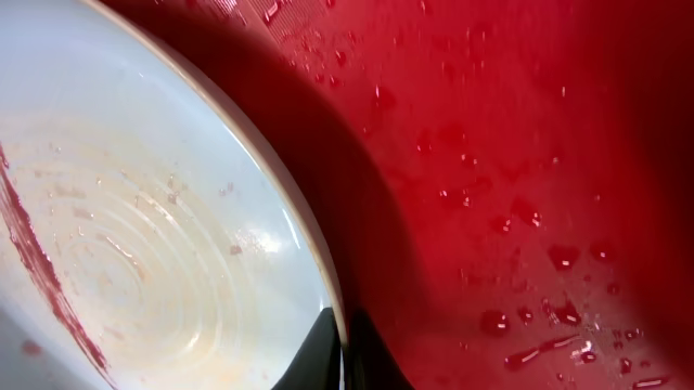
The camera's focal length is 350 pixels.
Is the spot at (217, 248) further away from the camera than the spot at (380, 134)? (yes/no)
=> yes
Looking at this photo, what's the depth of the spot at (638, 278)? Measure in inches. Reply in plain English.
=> The spot at (638, 278) has a depth from the camera of 2.9in.
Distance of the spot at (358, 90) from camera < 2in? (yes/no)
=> no
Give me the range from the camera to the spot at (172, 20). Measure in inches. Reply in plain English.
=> Seen from the camera, the spot at (172, 20) lies at a depth of 3.1in.
